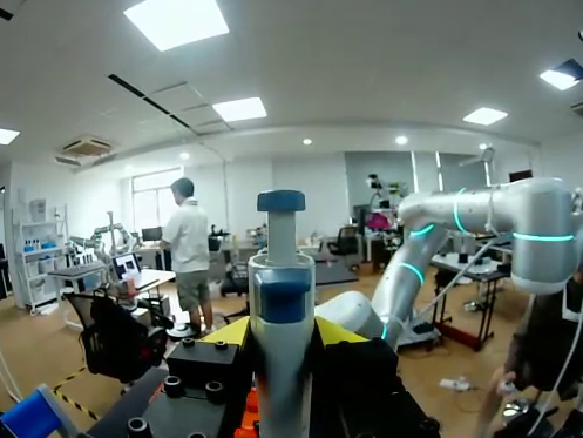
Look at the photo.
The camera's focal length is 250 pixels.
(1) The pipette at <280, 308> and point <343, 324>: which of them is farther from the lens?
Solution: point <343, 324>
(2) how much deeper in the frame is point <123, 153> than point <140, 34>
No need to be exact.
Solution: 249 cm
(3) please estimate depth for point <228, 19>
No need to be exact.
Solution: 130 cm
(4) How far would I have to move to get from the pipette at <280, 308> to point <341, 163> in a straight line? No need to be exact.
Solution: 545 cm
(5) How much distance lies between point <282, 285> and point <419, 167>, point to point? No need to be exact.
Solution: 612 cm
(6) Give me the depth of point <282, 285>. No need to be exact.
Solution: 8 cm
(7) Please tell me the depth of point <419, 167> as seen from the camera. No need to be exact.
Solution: 525 cm
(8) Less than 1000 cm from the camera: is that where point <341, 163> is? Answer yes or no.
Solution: yes
